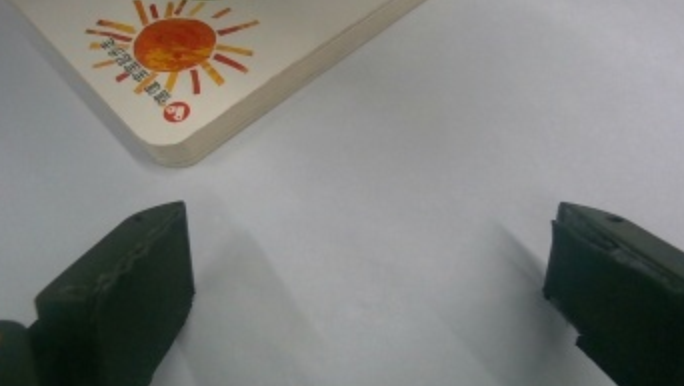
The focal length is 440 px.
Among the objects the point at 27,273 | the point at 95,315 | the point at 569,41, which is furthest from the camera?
the point at 569,41

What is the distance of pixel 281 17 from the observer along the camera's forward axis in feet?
0.431

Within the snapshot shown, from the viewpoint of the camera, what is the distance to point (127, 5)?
131 millimetres

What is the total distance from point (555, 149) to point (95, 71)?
130mm

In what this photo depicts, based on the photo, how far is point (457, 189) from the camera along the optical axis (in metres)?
0.115

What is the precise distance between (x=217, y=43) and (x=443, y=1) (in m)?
0.080

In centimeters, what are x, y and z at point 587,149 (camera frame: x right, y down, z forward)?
(6.8, -1.2, 12.3)

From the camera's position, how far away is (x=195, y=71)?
119 mm

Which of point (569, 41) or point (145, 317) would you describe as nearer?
point (145, 317)

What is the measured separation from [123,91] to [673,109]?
0.158 meters

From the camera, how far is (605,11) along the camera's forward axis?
152 millimetres

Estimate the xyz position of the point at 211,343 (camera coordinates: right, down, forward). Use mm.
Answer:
(-29, 33, 94)

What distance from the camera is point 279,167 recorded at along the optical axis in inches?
4.61

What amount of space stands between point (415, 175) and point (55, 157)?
3.88 inches

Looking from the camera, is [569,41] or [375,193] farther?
[569,41]

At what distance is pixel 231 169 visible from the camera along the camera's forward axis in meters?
0.116

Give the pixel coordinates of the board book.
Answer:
(239, 51)

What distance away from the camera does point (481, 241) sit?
0.354ft
